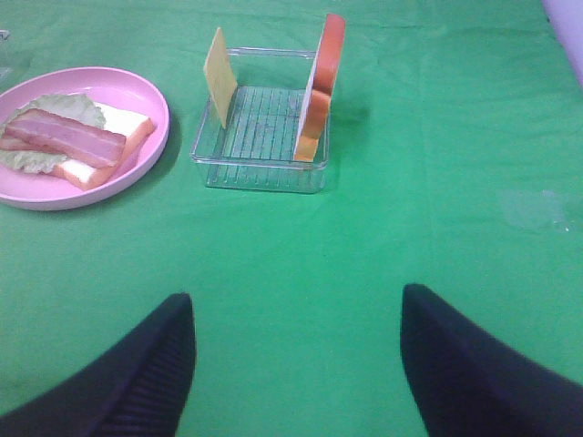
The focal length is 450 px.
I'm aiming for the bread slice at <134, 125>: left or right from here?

Hmm, left.

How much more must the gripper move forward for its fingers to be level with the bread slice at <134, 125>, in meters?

0.39m or so.

